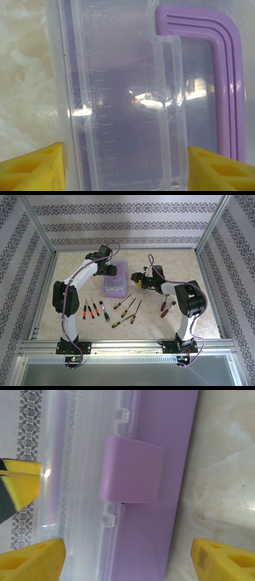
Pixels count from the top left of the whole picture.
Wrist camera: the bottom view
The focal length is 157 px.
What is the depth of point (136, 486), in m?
0.12
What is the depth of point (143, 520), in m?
0.13
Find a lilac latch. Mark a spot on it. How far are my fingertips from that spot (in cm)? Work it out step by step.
Where the fingertips would meet: pixel (128, 546), depth ≈ 9.3 cm
Lilac latch: pixel (131, 469), depth ≈ 11.3 cm
Ahead = object depth - fingertip depth = 11.3 - 9.3 = 2.0 cm
Right of the fingertips ≈ 0.2 cm
Down from the fingertips ≈ -4.8 cm
Total distance = √(ahead² + right² + down²) = √(2.0² + 0.2² + (-4.8)²) = 5.2 cm
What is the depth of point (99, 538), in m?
0.12
